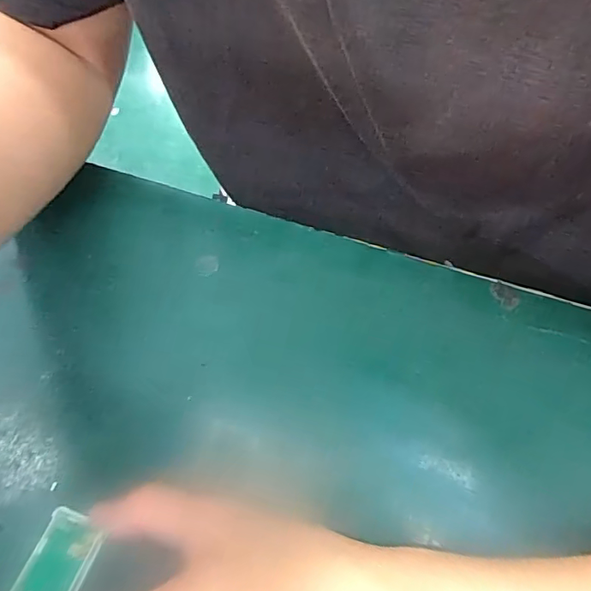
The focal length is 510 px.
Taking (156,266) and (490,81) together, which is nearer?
(490,81)

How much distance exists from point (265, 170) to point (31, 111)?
0.418ft

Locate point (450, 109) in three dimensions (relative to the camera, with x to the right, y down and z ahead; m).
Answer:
(0.067, -0.080, 0.221)

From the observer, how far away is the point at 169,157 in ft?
4.350

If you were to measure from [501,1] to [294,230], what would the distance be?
0.481 feet

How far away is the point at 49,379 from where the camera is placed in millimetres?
260

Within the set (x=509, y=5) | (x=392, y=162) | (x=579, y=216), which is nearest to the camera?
(x=509, y=5)

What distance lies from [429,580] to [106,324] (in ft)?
0.640

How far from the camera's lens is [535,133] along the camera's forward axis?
0.680 ft

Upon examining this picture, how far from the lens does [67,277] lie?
289 mm

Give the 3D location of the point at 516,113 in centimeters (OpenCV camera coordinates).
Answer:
(8.8, -7.2, 20.3)

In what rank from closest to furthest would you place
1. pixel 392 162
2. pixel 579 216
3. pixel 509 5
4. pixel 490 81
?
pixel 509 5 < pixel 490 81 < pixel 579 216 < pixel 392 162

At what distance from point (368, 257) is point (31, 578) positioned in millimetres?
209

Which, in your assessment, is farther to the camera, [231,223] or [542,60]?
[231,223]

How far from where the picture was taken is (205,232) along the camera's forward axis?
0.292m

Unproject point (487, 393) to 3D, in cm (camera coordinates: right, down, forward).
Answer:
(8.9, 4.6, 23.5)

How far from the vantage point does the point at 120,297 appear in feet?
0.910

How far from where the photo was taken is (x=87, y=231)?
0.298m

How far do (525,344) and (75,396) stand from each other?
0.722 feet

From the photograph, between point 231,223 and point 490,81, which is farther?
point 231,223

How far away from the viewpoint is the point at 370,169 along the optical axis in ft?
0.960

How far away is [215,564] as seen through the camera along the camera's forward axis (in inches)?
6.52

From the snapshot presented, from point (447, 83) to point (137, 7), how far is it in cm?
15.6
